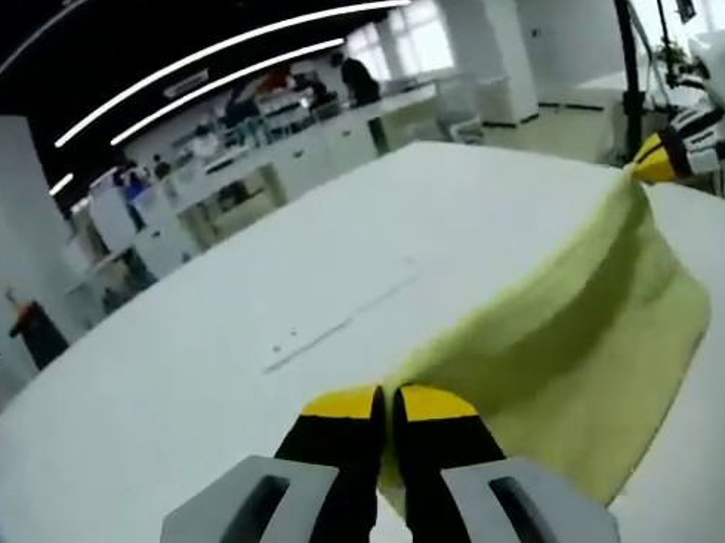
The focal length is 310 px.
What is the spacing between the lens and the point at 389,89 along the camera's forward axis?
4155 millimetres

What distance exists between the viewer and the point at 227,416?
33.4 centimetres

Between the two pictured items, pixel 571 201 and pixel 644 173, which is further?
pixel 571 201

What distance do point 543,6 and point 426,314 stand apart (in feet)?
16.598

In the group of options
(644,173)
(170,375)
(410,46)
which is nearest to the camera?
(644,173)

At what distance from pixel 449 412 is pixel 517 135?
392.5 centimetres

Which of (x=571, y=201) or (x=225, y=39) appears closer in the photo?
(x=571, y=201)

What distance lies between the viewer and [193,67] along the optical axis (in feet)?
14.134

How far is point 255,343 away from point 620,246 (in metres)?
0.460

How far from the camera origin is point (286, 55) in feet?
15.939

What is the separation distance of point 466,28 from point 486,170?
4048 mm

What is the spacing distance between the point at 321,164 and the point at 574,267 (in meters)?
2.236

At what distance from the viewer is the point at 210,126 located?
5.014 meters

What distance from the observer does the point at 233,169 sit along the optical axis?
6.851 ft

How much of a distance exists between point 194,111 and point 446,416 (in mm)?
6463

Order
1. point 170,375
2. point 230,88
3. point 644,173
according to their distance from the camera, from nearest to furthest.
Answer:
point 644,173 < point 170,375 < point 230,88

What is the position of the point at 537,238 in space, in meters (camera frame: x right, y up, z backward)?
(0.256, 0.045, -0.407)

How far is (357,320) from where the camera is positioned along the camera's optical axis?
16.01 inches

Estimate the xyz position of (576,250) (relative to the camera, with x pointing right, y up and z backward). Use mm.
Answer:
(140, 12, -172)

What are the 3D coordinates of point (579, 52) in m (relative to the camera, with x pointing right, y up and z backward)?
(2.946, 2.989, -2.744)

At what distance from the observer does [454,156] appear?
2.620 feet

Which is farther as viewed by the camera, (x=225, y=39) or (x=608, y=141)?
(x=225, y=39)

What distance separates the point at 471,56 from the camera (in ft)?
11.145
